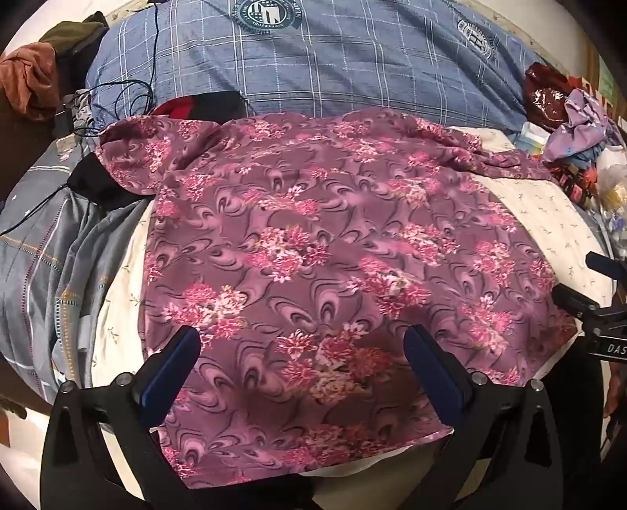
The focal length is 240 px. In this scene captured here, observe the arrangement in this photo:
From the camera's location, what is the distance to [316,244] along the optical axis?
0.199 m

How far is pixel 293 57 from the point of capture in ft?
1.224

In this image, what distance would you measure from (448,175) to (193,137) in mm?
383

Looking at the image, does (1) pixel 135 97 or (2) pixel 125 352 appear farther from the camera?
(1) pixel 135 97

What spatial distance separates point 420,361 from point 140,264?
0.252 m

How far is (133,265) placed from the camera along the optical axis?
20.8 cm

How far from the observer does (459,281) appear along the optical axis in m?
0.186

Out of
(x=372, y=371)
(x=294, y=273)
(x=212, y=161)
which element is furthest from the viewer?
(x=212, y=161)

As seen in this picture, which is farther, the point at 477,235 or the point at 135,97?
the point at 135,97

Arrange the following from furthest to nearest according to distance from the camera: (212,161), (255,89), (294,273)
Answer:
(255,89)
(212,161)
(294,273)

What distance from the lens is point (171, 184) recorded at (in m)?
0.229

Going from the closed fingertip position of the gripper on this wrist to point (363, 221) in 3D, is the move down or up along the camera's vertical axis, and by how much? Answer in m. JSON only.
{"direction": "up", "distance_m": 0.068}

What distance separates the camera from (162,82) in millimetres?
361

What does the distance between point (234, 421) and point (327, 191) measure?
0.214 m

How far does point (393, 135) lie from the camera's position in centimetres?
37.8

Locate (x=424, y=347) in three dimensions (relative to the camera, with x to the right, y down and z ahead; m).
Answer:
(0.050, 0.037, 0.086)

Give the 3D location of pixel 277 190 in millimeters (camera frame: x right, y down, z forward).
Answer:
(-27, -70, 245)

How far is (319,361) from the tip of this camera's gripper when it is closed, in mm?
46

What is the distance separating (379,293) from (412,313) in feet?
0.097

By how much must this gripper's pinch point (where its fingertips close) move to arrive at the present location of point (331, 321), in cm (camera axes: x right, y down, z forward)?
(2.1, 1.2, 3.9)

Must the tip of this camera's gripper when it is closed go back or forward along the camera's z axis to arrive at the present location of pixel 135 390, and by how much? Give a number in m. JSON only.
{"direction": "back", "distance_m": 0.076}

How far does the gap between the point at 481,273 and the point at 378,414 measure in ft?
0.539

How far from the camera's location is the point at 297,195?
234 mm

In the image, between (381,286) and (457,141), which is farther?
(457,141)

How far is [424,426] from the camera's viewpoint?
0.410ft

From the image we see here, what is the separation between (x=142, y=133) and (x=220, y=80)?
0.203 meters

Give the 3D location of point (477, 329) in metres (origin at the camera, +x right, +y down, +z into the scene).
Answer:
(0.140, 0.058, 0.150)
